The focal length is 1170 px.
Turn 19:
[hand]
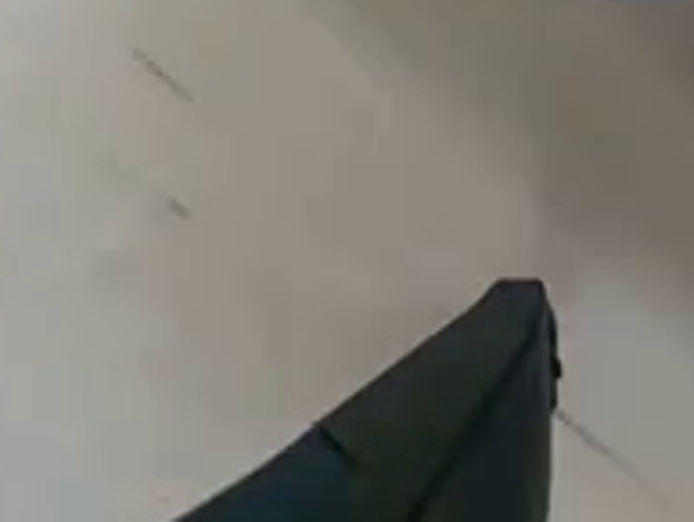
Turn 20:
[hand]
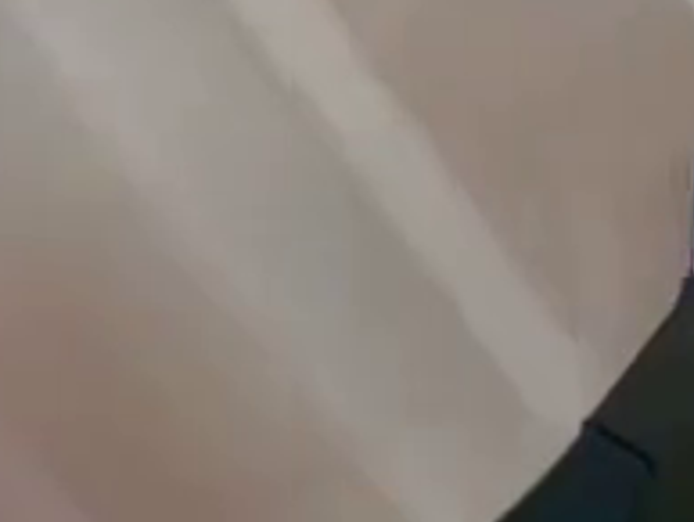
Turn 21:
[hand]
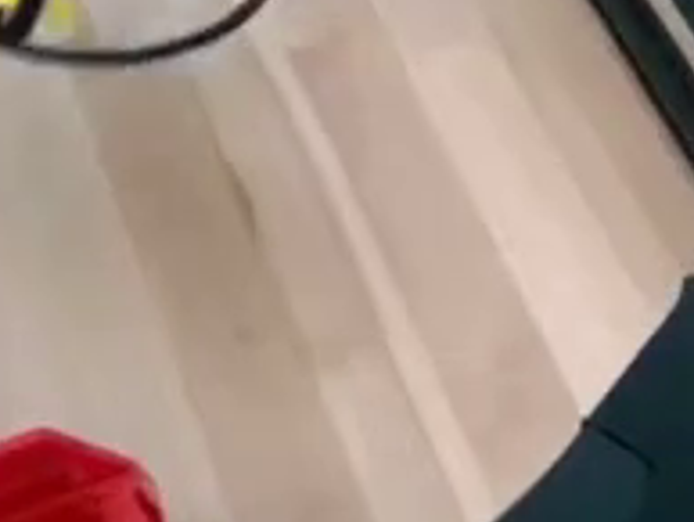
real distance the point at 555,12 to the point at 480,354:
7 inches
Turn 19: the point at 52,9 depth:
4 inches
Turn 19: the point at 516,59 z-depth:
4 inches
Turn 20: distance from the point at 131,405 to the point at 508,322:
3 inches
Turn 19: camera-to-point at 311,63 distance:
4 inches
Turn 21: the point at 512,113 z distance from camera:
22 inches
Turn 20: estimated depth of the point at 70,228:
8 inches
